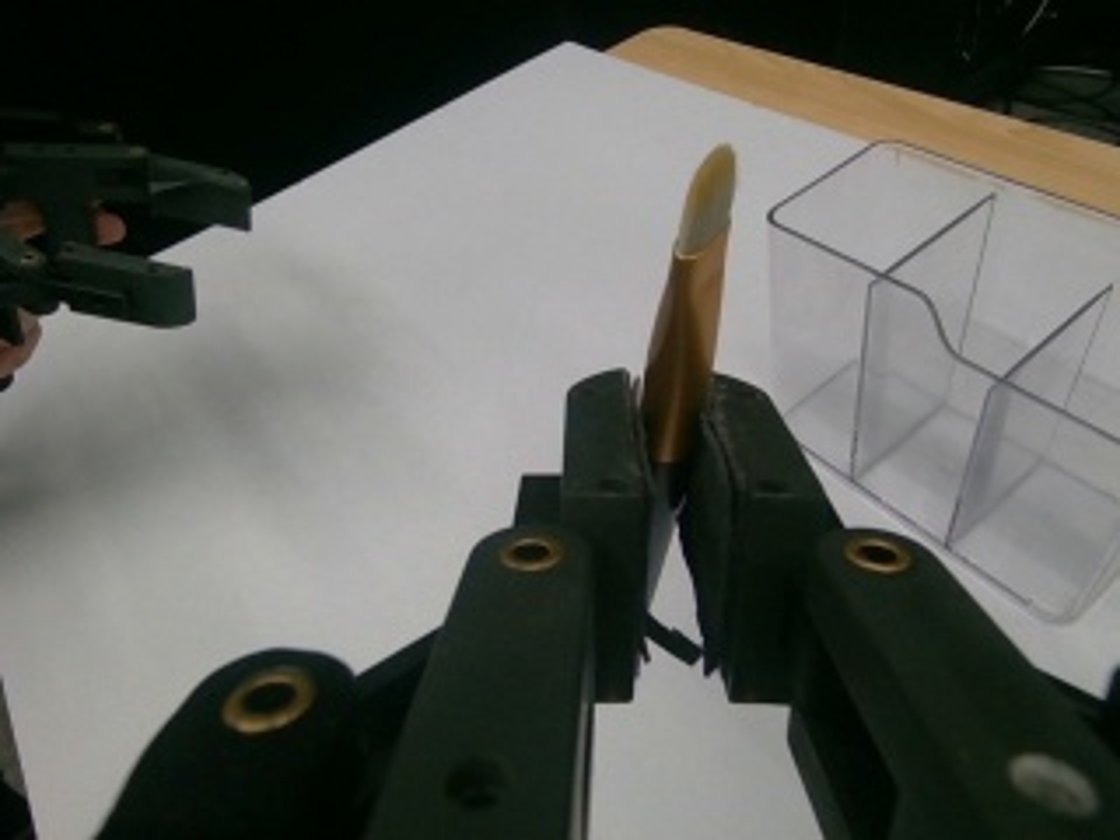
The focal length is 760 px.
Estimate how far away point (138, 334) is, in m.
0.435
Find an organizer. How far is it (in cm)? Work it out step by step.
Position in the image: (964, 274)
Opposite edges: (878, 498), (1075, 205)
Size in pixels = √((1075 − 878)² + (498 − 205)²) = 353 px
True size ≈ 11.1 cm
Distance from the camera = focal length × true size / size in pixels = 760 × 11.1 / 353 = 23.9 cm
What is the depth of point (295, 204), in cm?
50.5
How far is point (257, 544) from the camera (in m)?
0.318
